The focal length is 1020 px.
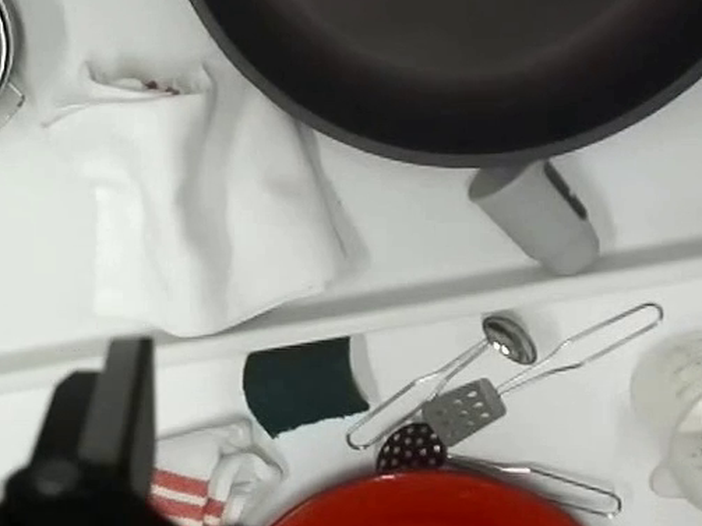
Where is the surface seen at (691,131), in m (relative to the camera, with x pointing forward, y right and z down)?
(0.584, 0.184, -0.072)

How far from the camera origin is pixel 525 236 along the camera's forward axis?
1.854 feet

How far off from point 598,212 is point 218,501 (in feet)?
0.902

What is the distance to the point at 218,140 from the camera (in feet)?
1.770

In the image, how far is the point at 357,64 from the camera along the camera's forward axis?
55.8cm

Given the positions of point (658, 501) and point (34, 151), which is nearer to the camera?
point (34, 151)

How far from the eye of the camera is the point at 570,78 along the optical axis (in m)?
0.555

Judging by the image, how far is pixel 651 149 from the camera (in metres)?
0.586

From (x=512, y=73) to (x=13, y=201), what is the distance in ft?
0.964

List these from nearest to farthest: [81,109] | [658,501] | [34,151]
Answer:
[81,109] < [34,151] < [658,501]

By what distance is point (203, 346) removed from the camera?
1.933 feet

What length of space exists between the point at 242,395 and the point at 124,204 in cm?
14.1

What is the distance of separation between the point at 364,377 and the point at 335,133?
0.164 meters

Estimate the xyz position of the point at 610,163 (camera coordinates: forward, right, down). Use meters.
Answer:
(0.587, 0.142, -0.055)

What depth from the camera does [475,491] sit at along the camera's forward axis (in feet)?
2.058

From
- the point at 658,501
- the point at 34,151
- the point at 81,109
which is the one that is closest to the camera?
the point at 81,109

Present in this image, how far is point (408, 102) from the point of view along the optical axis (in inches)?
21.87

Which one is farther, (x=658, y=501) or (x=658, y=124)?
(x=658, y=501)

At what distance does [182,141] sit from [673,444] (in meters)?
0.322

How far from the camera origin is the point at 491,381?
0.623 metres

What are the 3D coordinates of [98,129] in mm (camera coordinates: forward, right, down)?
(523, -132, -70)

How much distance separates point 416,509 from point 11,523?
54.5cm
